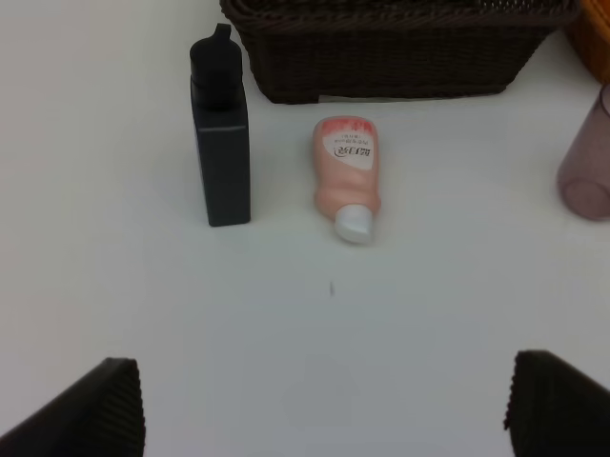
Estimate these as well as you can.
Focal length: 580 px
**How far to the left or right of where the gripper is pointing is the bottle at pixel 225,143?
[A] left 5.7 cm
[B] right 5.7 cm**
[A]

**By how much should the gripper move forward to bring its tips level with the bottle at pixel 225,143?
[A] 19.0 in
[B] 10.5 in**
[B]

